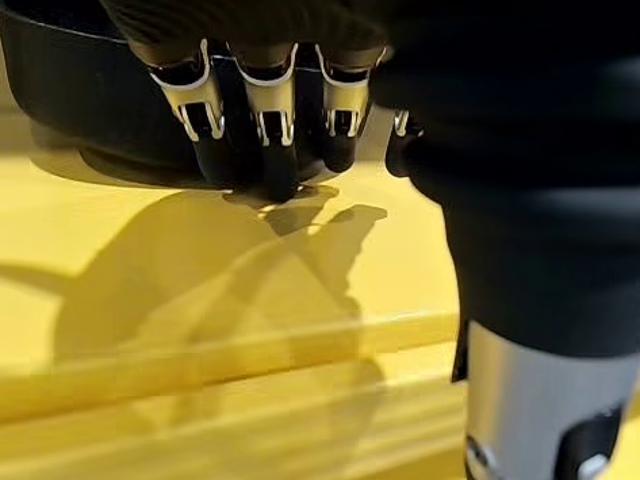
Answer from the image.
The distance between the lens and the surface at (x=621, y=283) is 54 millimeters.
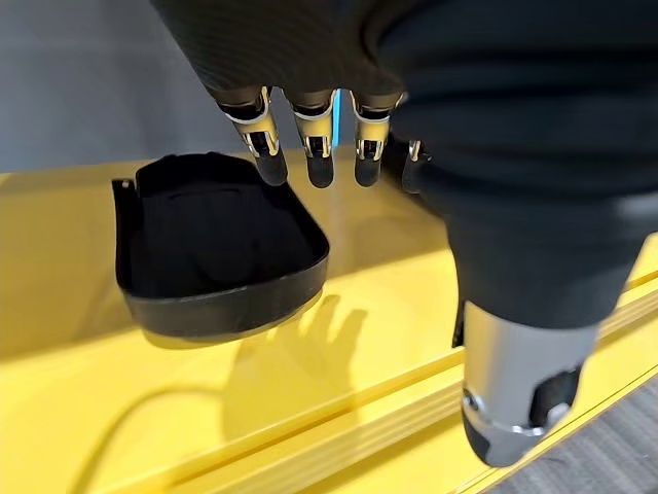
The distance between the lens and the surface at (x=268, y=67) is 79 millimeters.
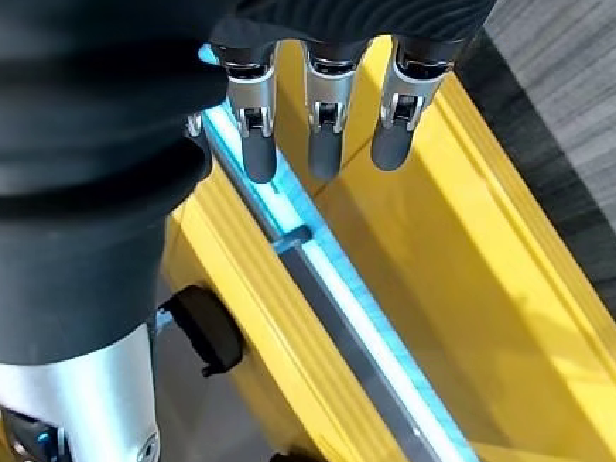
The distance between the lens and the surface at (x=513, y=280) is 616 millimeters.
